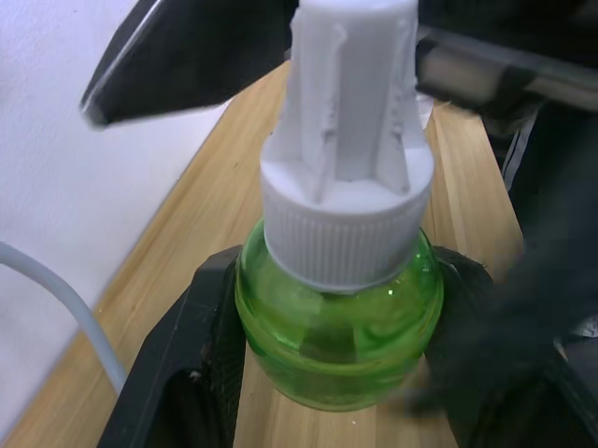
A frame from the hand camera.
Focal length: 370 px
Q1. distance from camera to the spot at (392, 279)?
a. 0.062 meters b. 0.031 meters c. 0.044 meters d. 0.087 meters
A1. a.

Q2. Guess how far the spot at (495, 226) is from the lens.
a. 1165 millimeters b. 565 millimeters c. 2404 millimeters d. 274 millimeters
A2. d.

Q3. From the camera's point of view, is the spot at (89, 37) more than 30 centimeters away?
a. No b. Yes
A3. a.

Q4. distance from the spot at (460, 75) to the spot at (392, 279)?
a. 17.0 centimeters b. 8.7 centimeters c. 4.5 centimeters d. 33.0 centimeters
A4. c.

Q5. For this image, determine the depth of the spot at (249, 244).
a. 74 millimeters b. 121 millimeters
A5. a.

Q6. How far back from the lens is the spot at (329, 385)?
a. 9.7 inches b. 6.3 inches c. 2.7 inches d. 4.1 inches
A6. c.

